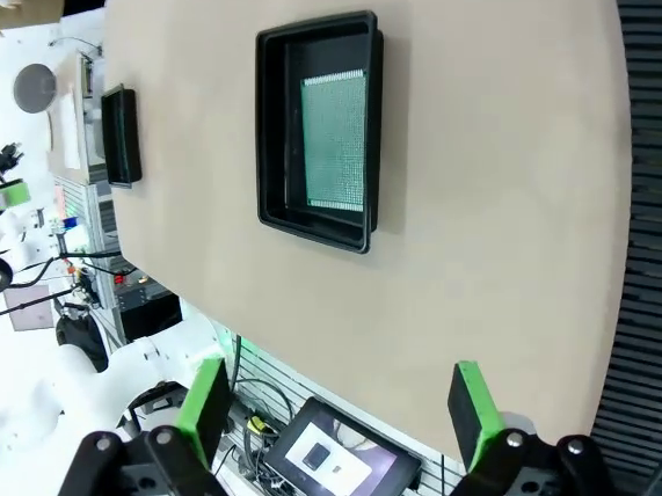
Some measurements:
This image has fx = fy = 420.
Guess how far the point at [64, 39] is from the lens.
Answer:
around 2.511 m
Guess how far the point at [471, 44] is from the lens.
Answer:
around 0.254 m
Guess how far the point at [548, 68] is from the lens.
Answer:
around 0.222 m
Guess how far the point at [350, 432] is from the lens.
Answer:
around 0.642 m
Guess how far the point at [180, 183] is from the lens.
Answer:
around 0.591 m
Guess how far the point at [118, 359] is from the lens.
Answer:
around 0.786 m
